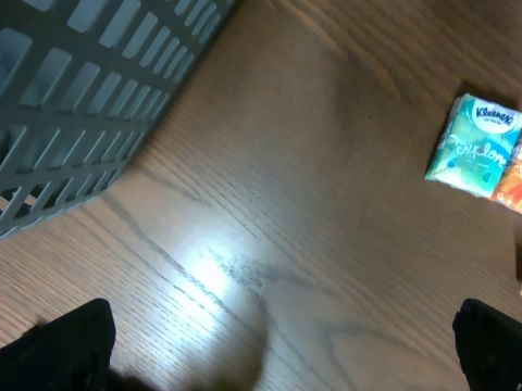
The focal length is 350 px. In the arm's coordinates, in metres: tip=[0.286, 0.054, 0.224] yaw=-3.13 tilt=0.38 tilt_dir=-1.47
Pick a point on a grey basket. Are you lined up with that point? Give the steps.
Grey basket: at (59, 72)
Going straight down, the gripper lands at: (288, 213)
Offset right in the picture ≈ -0.098 m
Offset up in the picture ≈ 0.082 m
Picture right, in the arm's axes = (cos(yaw), sin(yaw)) = (cos(-3.13), sin(-3.13)) = (-1.000, -0.012)
Picture up, in the arm's axes = (-sin(yaw), cos(yaw)) = (0.012, -1.000)
Move = offset right × picture right + offset up × picture up = -0.098 × (-1.000, -0.012) + 0.082 × (0.012, -1.000) = (0.099, -0.081) m
Goal = tip + move = (0.286, 0.054) + (0.099, -0.081) = (0.385, -0.027) m
Length of the move = √(0.099² + (-0.081)²) = 0.128 m
Lined up (within 0.02 m)? 0.128 ≥ 0.02, so no
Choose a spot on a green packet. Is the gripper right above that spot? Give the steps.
Green packet: at (485, 125)
Going straight down, the gripper lands at: (288, 213)
Offset right in the picture ≈ 0.158 m
Offset up in the picture ≈ 0.078 m
Picture right, in the arm's axes = (cos(yaw), sin(yaw)) = (cos(-3.13), sin(-3.13)) = (-1.000, -0.012)
Picture up, in the arm's axes = (-sin(yaw), cos(yaw)) = (0.012, -1.000)
Move = offset right × picture right + offset up × picture up = 0.158 × (-1.000, -0.012) + 0.078 × (0.012, -1.000) = (-0.157, -0.080) m
Goal = tip + move = (0.286, 0.054) + (-0.157, -0.080) = (0.129, -0.026) m
Length of the move = √((-0.157)² + (-0.080)²) = 0.176 m
Lined up (within 0.02 m)? 0.176 ≥ 0.02, so no
